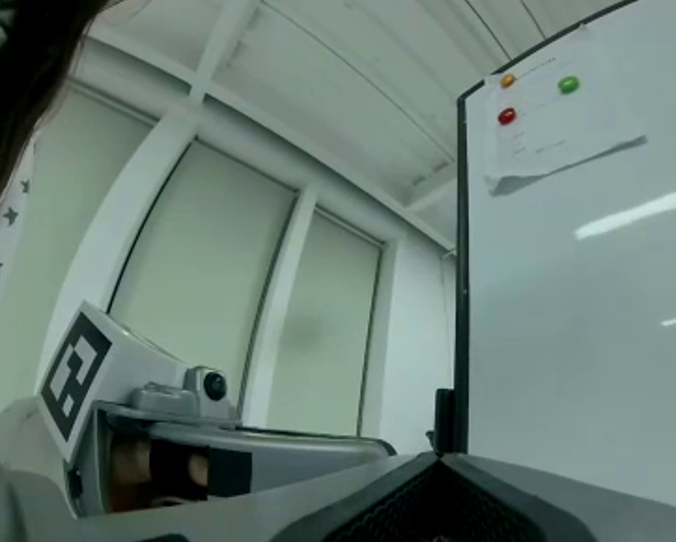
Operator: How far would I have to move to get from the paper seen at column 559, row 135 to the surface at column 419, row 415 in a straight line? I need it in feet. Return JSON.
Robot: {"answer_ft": 6.3}
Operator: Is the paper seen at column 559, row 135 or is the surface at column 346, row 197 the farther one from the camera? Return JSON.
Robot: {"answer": "surface at column 346, row 197"}
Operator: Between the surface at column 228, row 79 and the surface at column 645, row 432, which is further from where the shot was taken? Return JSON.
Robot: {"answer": "surface at column 228, row 79"}
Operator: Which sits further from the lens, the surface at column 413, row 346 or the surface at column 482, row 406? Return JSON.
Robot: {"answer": "surface at column 413, row 346"}
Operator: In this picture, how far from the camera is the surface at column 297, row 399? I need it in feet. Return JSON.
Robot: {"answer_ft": 5.2}
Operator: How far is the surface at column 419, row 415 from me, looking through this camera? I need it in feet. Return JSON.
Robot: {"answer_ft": 5.7}
